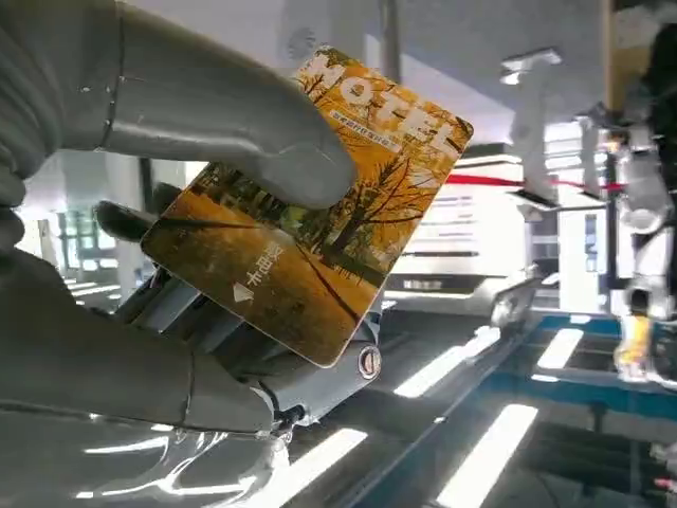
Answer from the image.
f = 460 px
Pixel <529, 146> closer than pixel <637, 273>?
(A) Yes (B) No
B
How far into the scene is pixel <633, 220>, counting from the camera?
(A) 2.94 m (B) 1.48 m (C) 0.75 m
B
Depth reading at pixel <632, 324>?
(A) 1.68 m (B) 0.81 m (C) 0.40 m (D) 3.45 m
A
Tell me how far it is between pixel <633, 220> and pixel <529, 146>.
(A) 0.94 m (B) 1.78 m
B
